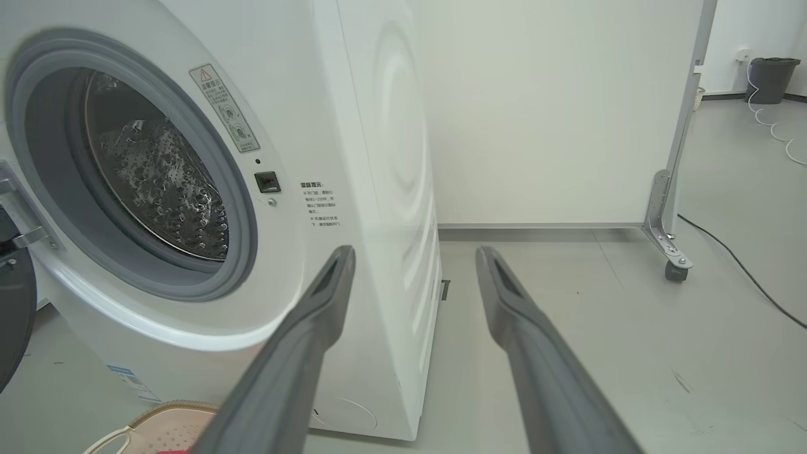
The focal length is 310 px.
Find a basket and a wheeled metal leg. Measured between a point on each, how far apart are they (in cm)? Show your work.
Basket: pixel (166, 429), depth ≈ 44.1 cm
Wheeled metal leg: pixel (679, 265), depth ≈ 68.7 cm
Difference across the image ≈ 100.4 cm
Depth difference = 68.7 − 44.1 = 24.6 cm
Straight-line distance = √(difference across the image² + depth difference²) = √(100.4² + 24.6²) = 103.4 cm
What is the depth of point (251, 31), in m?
0.211
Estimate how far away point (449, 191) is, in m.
0.883
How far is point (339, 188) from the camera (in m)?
0.262
